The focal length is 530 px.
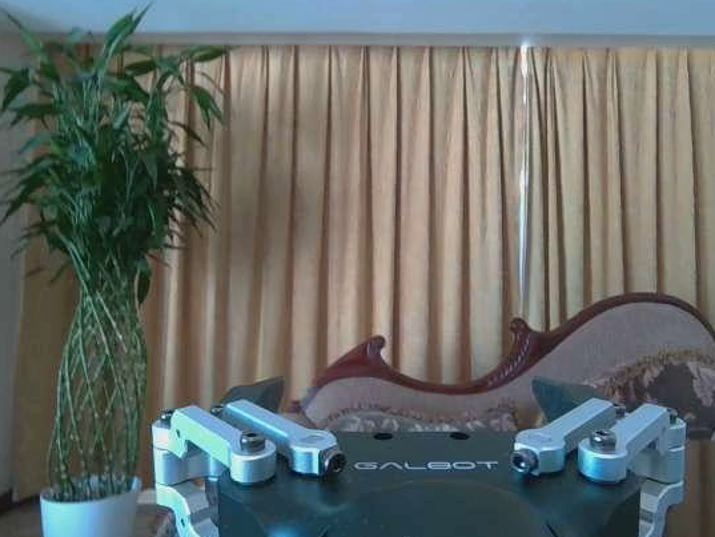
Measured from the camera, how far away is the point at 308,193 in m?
2.67

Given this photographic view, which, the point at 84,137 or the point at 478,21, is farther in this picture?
the point at 478,21

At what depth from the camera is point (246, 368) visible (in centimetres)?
264.4

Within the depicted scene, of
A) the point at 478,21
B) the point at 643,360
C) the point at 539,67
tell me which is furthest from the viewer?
the point at 539,67

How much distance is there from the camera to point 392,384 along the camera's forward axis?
2.02 metres

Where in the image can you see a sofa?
[526,372]

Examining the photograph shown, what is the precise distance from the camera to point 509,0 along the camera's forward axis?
209.6 centimetres

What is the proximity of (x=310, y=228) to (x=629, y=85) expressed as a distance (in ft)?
5.92

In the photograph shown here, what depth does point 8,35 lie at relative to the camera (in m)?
2.55

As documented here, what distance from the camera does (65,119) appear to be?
6.240 ft

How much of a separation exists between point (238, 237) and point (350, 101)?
0.90 meters

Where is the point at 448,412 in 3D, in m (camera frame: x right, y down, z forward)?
(0.331, 0.525, 1.898)

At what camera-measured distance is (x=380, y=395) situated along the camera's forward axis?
6.463ft

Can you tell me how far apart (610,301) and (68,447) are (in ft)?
6.89

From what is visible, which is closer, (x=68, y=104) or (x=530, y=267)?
(x=68, y=104)

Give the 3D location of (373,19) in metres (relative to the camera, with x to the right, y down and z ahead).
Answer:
(0.072, -1.105, 2.308)

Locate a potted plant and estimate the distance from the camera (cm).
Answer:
(100, 272), 196.1 cm

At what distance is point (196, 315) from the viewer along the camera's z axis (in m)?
2.67

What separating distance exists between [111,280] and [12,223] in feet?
3.26
